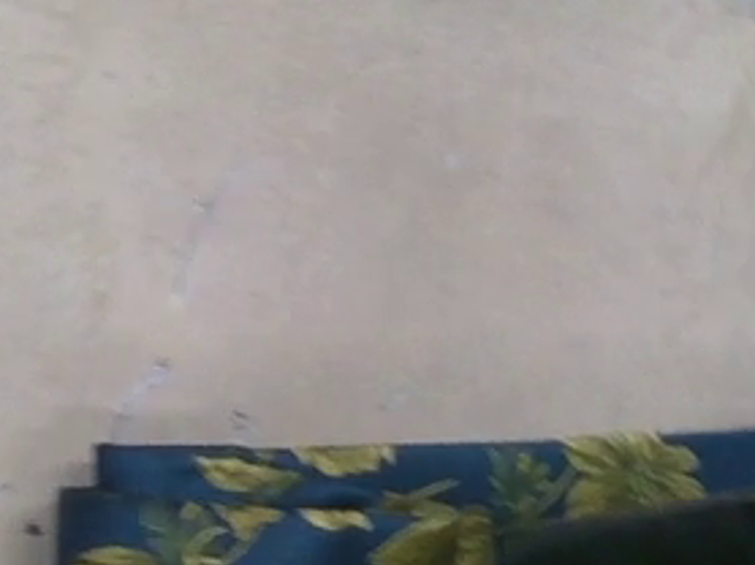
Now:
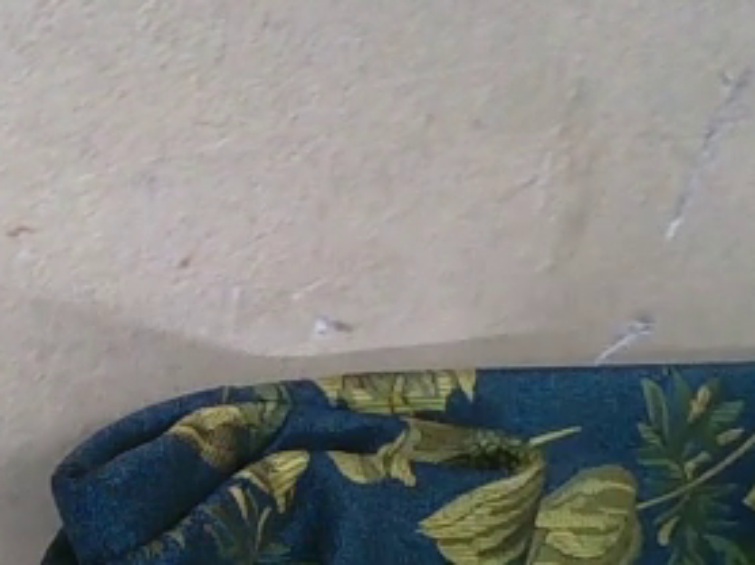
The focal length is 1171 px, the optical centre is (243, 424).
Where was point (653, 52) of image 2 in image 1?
[142, 185]
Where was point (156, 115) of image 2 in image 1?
out of view
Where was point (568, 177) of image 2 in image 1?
[93, 266]
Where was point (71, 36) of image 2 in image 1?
out of view
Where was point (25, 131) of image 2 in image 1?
out of view
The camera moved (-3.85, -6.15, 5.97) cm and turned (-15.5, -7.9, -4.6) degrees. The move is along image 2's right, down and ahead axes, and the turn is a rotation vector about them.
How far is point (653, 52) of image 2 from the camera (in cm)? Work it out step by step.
Same point in image 1: (142, 185)
Lens distortion: small
With the camera's turn undone = (142, 185) rotated by (15.5, 7.9, 4.6) degrees = (338, -175)
Shift in x = 338 − 653 = -315 px
Pixels from centre = 338 − 243 = 95 px
Depth = (focal length × move right − pixels from centre × move ahead) ÷ shift = (1171 × (-3.85) − 95 × 5.97) ÷ (-315) = (-4508.35 − 567.15) ÷ (-315) = -5075.5 ÷ (-315) = 16.1 cm
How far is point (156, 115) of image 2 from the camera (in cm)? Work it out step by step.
Same point in image 1: out of view, so can't triangulate
Estimated depth ≈ 14.7 cm
